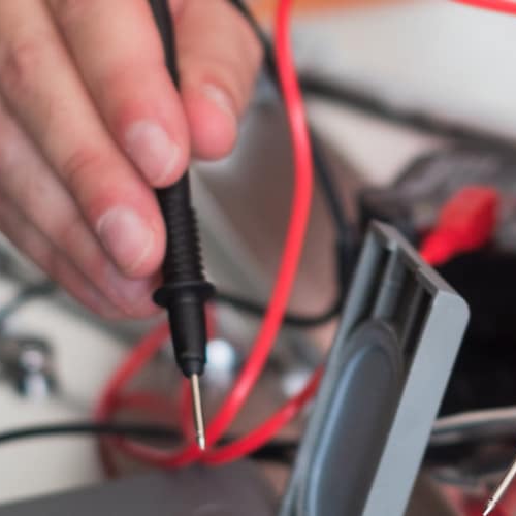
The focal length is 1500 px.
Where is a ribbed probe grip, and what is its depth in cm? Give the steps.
Position in the image: (183, 277)
Edges: (174, 182), (191, 372)
Size in pixels = sqrt((191 - 174)^2 + (372 - 182)^2) = 191 px
Physical size: about 4.6 cm
Depth = focal length * physical size / size in pixels = 1500 * 4.6 / 191 = 36.1 cm
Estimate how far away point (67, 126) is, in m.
0.392
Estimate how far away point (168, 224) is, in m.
0.373
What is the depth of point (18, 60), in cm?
41.2
